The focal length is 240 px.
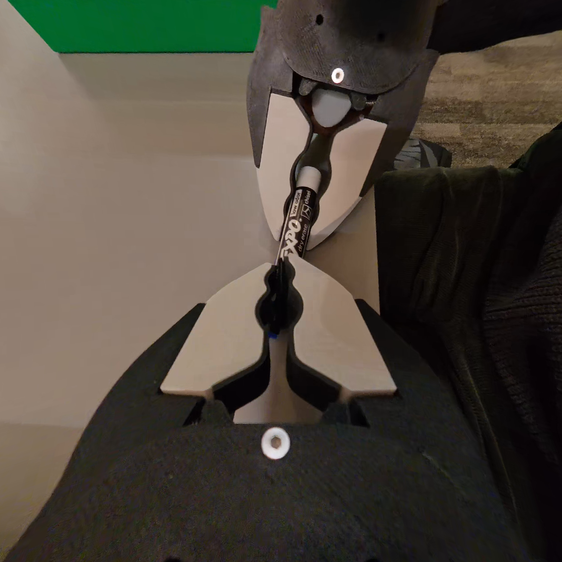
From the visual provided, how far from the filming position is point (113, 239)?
0.205m

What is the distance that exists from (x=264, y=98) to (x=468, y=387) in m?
0.276

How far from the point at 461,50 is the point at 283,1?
191 mm

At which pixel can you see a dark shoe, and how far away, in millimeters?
(426, 154), 882 millimeters

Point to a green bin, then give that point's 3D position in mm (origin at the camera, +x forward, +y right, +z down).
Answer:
[134, 25], at (244, -150, -263)

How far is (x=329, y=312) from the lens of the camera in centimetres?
9.1

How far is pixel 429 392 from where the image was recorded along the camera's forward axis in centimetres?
6.4

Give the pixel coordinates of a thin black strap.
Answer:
(277,292)

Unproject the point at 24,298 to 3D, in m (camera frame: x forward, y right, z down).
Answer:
(0.194, -0.210, 0.014)

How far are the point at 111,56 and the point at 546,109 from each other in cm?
171.0

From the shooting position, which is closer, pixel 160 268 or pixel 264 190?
pixel 264 190

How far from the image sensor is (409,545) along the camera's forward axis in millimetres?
38

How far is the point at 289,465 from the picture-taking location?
4.7 centimetres

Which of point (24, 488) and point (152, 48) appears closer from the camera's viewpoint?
point (24, 488)

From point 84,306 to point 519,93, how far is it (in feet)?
5.990

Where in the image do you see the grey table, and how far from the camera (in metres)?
[119, 212], 0.213 metres

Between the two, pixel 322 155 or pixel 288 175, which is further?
pixel 322 155

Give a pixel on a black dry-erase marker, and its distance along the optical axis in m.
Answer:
(298,221), 0.161 m

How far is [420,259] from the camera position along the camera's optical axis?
0.270m

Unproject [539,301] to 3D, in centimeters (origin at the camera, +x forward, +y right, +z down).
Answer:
(16.8, 18.1, 1.4)

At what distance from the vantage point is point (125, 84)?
259mm

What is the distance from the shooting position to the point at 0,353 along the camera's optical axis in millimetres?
182
